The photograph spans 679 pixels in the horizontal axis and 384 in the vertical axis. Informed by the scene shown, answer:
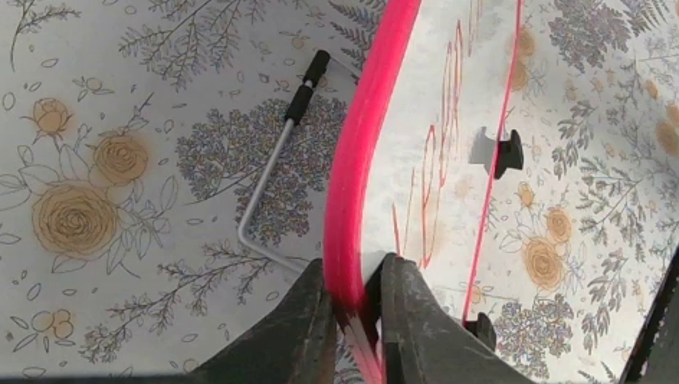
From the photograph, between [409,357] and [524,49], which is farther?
[524,49]

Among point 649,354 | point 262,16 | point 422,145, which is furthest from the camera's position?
point 649,354

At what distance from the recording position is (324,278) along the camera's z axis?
0.12 m

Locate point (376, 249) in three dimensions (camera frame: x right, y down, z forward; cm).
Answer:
(0.8, 1.2, 13.0)

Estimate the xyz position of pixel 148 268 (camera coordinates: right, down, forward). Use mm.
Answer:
(-97, 39, 321)

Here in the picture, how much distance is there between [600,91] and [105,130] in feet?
1.49

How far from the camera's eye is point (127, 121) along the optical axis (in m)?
0.34

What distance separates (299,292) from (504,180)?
383 mm

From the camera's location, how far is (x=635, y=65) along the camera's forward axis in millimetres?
632

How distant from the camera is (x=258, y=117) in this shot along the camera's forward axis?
1.258 ft

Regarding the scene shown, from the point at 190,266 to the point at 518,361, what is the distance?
0.770 feet

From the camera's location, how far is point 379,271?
0.13 metres

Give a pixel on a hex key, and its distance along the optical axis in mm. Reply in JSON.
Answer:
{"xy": [263, 181], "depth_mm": 369}

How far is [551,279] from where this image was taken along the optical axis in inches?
18.26

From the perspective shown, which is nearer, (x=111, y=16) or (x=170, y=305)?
(x=170, y=305)

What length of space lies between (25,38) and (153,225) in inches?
4.64

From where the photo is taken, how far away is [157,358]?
0.31m

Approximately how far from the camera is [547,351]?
0.44 m
